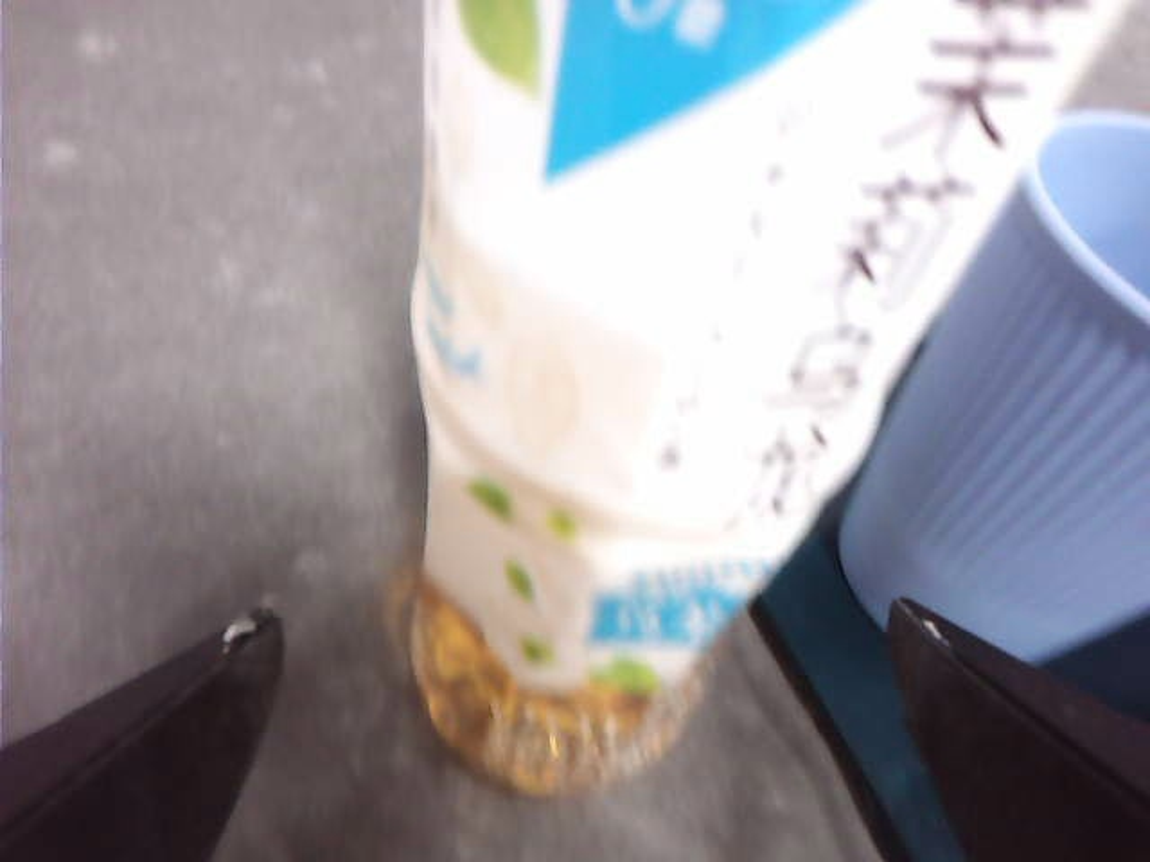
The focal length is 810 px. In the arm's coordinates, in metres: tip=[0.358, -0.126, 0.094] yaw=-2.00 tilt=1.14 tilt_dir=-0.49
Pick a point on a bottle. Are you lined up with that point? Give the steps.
Bottle: pixel (611, 378)
Spot straight below the gripper: (590, 648)
Error right in the picture ~ -0.005 m, ignoring height (the point only appears right of the landing spot because of the viewpoint)
Error up in the picture ~ -0.006 m, ignoring height (the point only appears above the landing spot because of the viewpoint)
Picture right, in the arm's axes = (cos(yaw), sin(yaw)) = (cos(-2.00), sin(-2.00)) = (-0.416, -0.909)
Picture up, in the arm's axes = (-sin(yaw), cos(yaw)) = (0.909, -0.416)
Move = error right * picture right + error up * picture up = -0.005 * (-0.416, -0.909) + (-0.006) * (0.909, -0.416) = (-0.003, 0.007) m
Target = tip + move = (0.358, -0.126) + (-0.003, 0.007) = (0.355, -0.119) m
Distance to move = sqrt((-0.003)**2 + 0.007**2) = 0.008 m
Lined up (within 0.02 m)? 0.008 < 0.02, so yes
